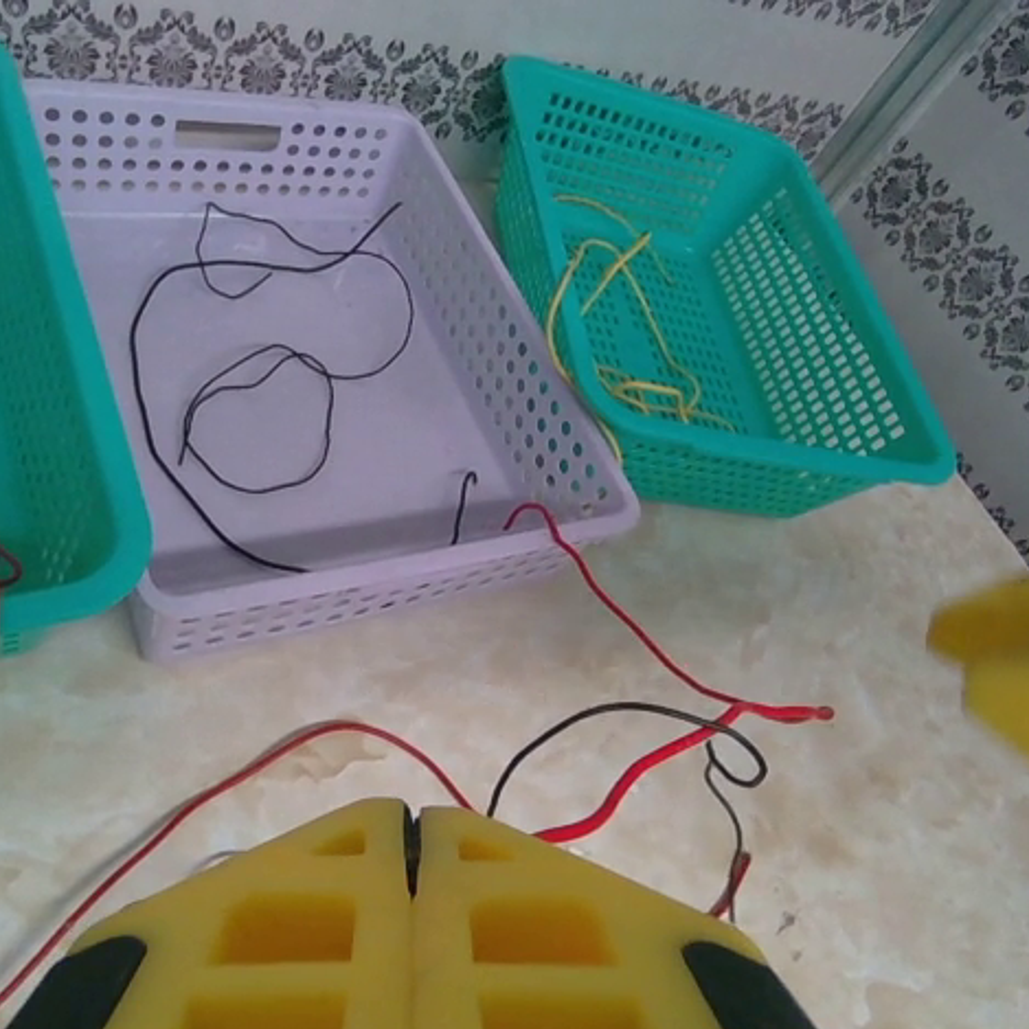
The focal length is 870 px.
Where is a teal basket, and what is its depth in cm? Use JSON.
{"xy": [760, 295], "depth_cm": 68.0}
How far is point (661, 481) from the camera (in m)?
0.528
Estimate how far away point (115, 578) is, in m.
0.306
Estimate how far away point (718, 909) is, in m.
0.427
